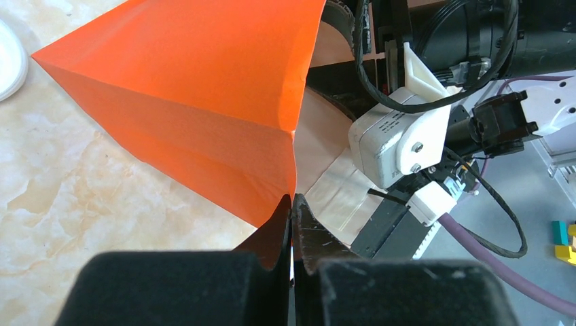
In this image, the depth of the point at (361, 151) is roughly 15.6 centimeters.
Looking at the point at (190, 237) and the point at (373, 219), the one further back is the point at (373, 219).
Of the point at (530, 124) and the point at (164, 218), the one nearer the lens is the point at (164, 218).
distance from the point at (60, 244) to the point at (21, 233) is roughly 3.1 centimeters
The point at (60, 244) lies at roughly 27.5 centimeters from the camera.
